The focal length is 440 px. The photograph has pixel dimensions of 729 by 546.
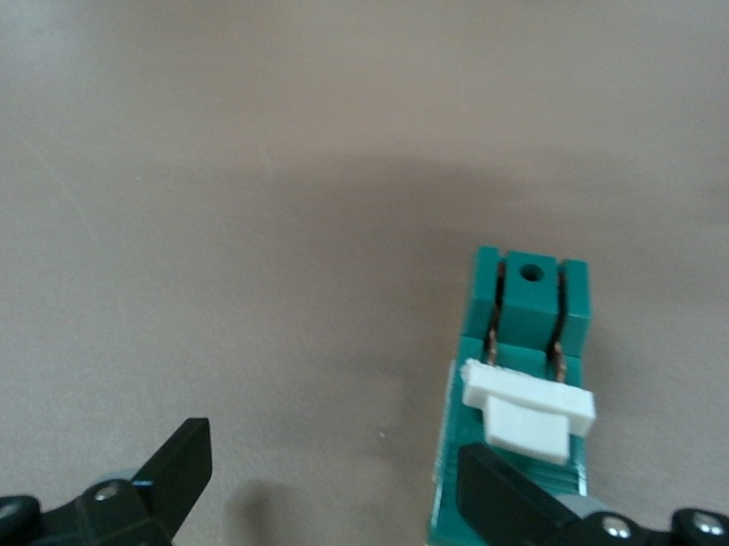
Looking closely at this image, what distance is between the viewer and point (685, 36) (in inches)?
15.56

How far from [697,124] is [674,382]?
8.67 inches

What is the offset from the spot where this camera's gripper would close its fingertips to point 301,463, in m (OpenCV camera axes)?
(-0.015, 0.008, 0.002)

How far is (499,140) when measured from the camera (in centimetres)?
30.0

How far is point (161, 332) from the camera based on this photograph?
8.13 inches

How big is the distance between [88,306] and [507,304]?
19.8cm

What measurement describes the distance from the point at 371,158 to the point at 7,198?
231 mm

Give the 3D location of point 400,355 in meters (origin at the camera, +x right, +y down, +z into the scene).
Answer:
(0.014, 0.034, 0.195)

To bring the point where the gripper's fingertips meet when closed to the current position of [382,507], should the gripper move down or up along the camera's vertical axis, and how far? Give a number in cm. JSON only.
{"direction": "down", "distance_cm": 1.9}

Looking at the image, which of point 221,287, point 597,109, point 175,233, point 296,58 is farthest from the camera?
point 296,58

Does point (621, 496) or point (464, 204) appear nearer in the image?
point (621, 496)

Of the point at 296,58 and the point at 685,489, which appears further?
the point at 296,58

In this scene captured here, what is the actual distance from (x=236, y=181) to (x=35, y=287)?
123mm

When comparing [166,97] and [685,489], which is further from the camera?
[166,97]

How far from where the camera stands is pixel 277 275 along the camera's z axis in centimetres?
22.7

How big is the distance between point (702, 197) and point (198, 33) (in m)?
0.453

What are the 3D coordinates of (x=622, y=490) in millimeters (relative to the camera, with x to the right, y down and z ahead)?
(91, 77, 157)

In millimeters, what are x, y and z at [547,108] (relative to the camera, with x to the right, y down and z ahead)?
(132, -125, 324)

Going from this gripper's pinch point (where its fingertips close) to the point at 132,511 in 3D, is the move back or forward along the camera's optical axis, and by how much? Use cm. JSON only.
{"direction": "back", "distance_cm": 6.5}

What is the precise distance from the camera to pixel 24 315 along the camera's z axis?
0.706 ft

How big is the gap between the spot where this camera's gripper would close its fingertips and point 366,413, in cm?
1.9

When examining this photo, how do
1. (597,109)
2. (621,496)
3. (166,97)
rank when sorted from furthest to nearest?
(166,97) → (597,109) → (621,496)

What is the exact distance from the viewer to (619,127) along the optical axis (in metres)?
0.306

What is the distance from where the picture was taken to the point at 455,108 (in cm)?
32.8

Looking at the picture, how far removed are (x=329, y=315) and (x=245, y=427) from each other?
6.2 centimetres

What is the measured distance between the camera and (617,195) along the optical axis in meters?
0.261

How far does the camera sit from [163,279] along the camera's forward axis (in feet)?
0.747
